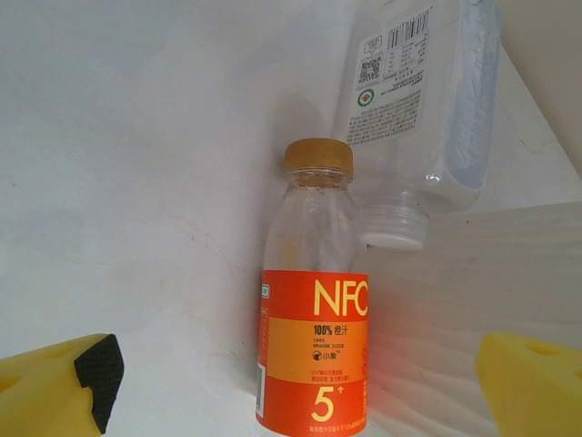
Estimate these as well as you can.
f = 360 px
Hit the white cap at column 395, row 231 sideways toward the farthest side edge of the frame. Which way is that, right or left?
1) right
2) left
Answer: 2
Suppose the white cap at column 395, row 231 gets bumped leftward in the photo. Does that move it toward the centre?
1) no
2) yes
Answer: 2
